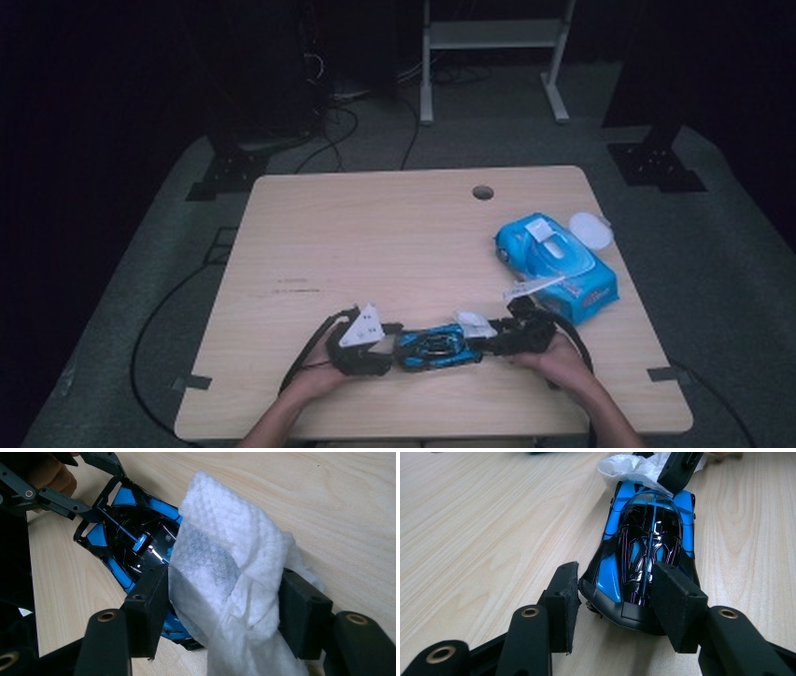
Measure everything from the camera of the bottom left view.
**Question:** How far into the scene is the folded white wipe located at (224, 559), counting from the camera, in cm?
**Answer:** ~9.2 cm.

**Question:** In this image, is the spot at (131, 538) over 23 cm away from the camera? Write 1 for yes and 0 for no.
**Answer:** 0

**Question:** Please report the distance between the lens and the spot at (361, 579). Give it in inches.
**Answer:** ~3.8 in.

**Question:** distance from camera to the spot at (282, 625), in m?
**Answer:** ~0.080 m.

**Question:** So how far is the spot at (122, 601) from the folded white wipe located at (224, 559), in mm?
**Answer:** ~99 mm.

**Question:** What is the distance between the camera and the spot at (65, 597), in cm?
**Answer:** ~18.7 cm.

